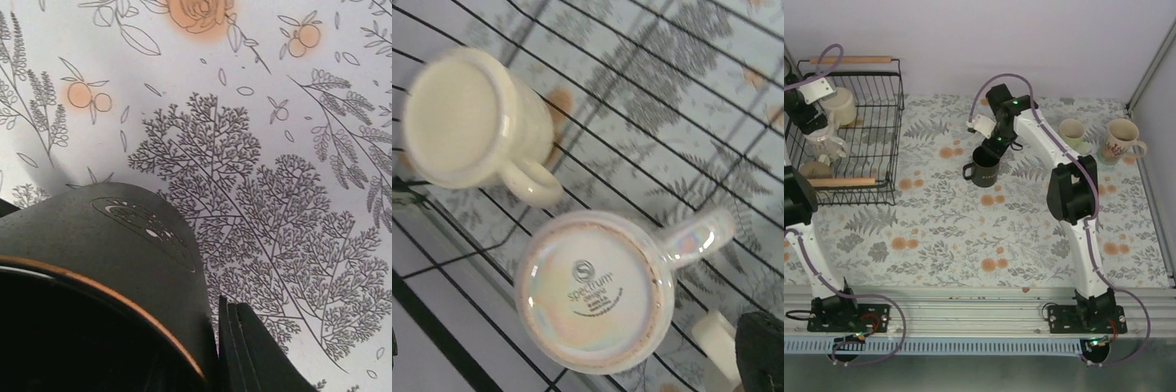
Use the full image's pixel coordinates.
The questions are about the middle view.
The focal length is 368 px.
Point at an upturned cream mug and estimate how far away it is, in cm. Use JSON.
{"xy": [459, 118], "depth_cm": 26.1}
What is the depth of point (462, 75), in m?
0.26
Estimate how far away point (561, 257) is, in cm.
19.7
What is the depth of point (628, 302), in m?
0.19
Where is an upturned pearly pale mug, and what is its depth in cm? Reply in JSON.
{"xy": [593, 292], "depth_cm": 19.3}
